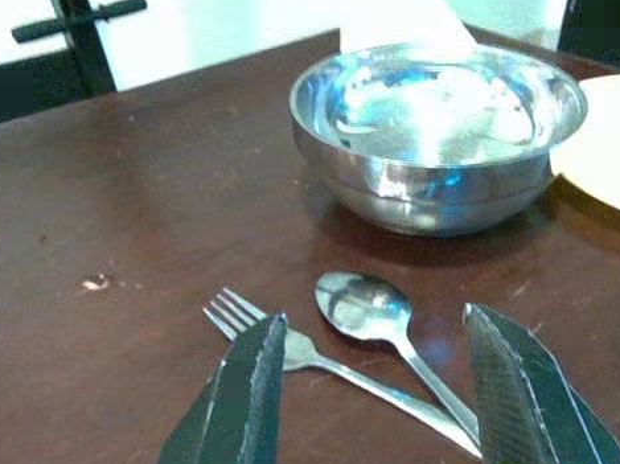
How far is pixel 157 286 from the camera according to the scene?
12.30 inches

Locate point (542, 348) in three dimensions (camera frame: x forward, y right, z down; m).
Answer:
(0.085, 0.038, 0.019)

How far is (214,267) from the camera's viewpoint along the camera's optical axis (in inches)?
12.66

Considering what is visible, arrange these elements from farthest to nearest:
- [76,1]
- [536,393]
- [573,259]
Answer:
[76,1]
[573,259]
[536,393]

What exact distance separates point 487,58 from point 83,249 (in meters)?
0.291

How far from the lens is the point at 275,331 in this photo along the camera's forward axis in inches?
3.97

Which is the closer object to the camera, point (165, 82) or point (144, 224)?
point (144, 224)

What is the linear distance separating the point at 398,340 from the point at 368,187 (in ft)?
0.270

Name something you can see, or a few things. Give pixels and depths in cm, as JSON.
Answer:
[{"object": "fork", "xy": [300, 352], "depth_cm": 26.2}]

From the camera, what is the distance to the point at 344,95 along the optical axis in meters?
0.355

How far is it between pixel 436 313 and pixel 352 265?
6.0cm

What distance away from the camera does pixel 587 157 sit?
36.6 centimetres

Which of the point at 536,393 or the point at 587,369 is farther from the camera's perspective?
the point at 587,369

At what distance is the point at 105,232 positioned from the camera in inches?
14.12

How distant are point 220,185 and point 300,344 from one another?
0.167 m

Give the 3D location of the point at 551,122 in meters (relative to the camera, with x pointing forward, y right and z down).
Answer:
(0.315, 0.143, -0.065)

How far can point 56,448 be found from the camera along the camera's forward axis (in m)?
0.234

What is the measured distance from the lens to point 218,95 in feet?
1.707
